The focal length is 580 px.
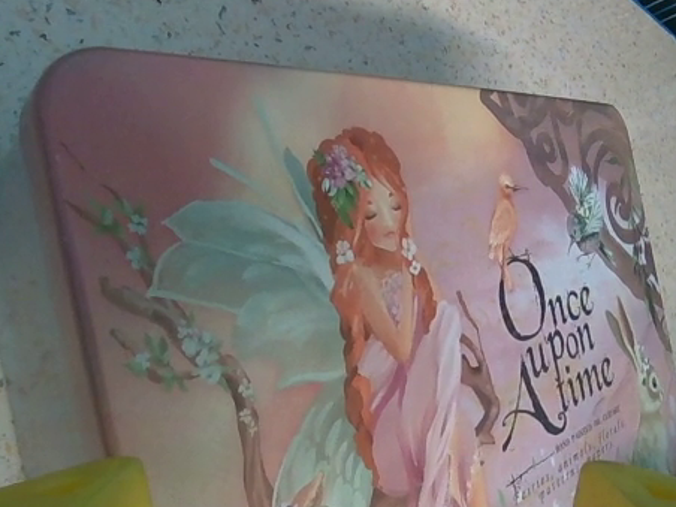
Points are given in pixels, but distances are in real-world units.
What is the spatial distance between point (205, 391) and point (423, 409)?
0.204 feet

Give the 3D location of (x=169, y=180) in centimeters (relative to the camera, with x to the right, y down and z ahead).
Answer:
(-3.3, -1.4, 11.4)

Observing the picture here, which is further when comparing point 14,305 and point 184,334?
point 14,305

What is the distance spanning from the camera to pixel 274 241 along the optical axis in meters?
0.127

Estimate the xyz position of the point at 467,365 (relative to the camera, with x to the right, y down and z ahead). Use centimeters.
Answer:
(3.7, 3.2, 16.3)

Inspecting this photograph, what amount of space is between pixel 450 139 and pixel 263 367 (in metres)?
0.091

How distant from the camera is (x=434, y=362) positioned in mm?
154

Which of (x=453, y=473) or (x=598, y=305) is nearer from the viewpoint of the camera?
(x=453, y=473)

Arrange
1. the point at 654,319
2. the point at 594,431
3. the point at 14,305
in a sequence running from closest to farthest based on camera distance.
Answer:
1. the point at 14,305
2. the point at 594,431
3. the point at 654,319

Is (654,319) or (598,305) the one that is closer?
(598,305)

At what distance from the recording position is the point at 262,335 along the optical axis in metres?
0.121

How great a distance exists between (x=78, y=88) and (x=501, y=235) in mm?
127

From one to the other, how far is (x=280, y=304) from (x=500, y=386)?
81mm

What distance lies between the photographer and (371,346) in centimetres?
14.0

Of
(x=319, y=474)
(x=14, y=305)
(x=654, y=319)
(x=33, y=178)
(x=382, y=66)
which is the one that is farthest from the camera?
(x=382, y=66)

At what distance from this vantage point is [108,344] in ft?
0.333

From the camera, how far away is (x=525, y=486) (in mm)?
173

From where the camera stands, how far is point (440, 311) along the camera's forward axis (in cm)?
15.8

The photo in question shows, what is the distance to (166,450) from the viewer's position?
105 mm

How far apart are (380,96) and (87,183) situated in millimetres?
81

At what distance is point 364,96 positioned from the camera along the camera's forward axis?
0.152m

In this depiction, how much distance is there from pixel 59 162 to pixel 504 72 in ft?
1.034

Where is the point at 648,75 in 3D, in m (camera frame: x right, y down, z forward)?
(0.277, -0.159, 0.515)
